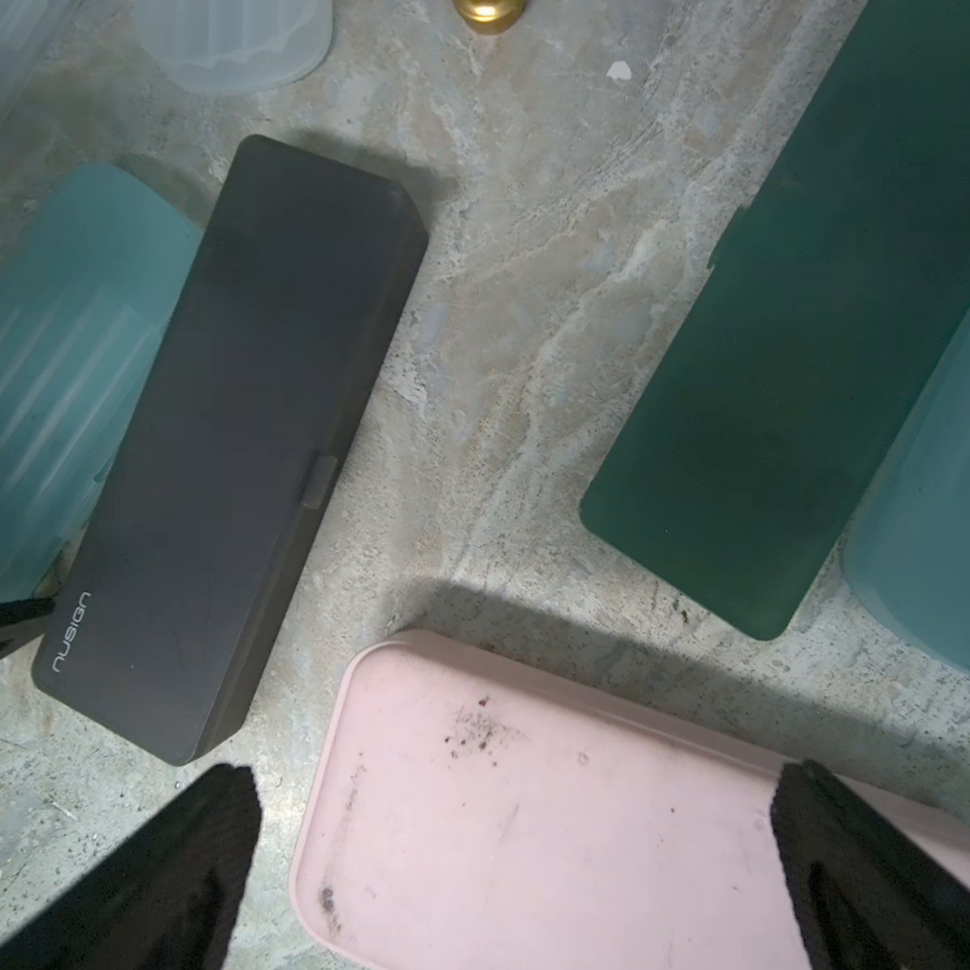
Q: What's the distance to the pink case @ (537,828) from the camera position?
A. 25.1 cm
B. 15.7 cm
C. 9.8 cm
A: B
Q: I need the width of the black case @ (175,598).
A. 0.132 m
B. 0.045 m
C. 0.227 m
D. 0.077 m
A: D
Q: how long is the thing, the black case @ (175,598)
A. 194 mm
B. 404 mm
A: A
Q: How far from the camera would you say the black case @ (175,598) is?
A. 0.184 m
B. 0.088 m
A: A
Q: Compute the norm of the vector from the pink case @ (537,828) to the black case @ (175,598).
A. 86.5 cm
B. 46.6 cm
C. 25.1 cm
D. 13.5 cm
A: D
